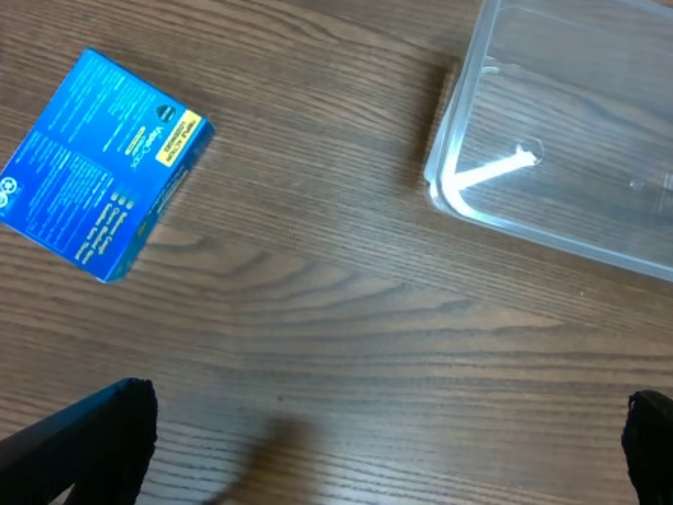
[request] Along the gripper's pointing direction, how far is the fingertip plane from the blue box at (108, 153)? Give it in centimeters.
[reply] Around 20.2 cm forward.
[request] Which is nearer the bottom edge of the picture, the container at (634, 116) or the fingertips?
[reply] The fingertips are nearer the bottom of the picture than the container at (634, 116).
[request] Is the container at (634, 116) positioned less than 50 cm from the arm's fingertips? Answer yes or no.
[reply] yes
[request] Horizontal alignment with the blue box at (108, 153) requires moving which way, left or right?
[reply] I'd say left.
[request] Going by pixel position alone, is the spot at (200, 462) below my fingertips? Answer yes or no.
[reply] Yes.
